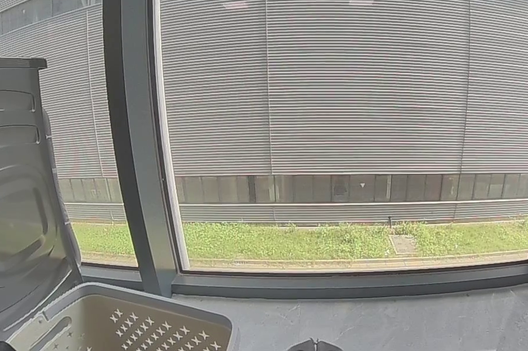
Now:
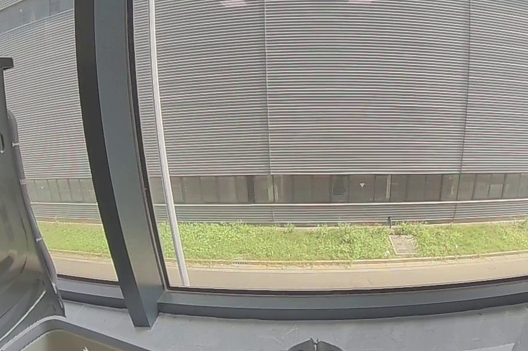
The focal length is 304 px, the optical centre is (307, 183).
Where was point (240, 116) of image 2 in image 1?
[249, 113]
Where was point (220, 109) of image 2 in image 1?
[232, 107]
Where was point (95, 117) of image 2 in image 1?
[121, 113]
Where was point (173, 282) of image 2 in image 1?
[185, 267]
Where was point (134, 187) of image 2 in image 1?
[153, 177]
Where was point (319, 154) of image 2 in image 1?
[319, 147]
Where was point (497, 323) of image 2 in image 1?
[483, 304]
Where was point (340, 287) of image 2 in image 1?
[339, 270]
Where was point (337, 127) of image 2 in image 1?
[336, 123]
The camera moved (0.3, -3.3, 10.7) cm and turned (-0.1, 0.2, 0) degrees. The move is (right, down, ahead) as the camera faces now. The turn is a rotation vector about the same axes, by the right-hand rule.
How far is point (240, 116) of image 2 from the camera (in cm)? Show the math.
In image 1: (249, 113)
Lens distortion: small
Without the rotation = (249, 113) rotated by (0.1, -0.2, 0) degrees = (248, 112)
Parallax in x = 248 − 240 = 8 px, too small to triangulate
Estimated depth ≈ 81.5 cm
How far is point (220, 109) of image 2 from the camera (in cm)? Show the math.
In image 1: (232, 107)
Lens distortion: small
Without the rotation = (232, 107) rotated by (0.1, -0.2, 0) degrees = (231, 106)
Parallax in x = 231 − 220 = 11 px
Pixels from centre = 231 − 307 = -76 px
Depth = (focal length × move right − pixels from centre × move ahead) / parallax = (304 × 0.3 − (-76) × 10.7) / 11 = (91.2 − (-813.2)) / 11 = 904.4 / 11 = 82.2 cm
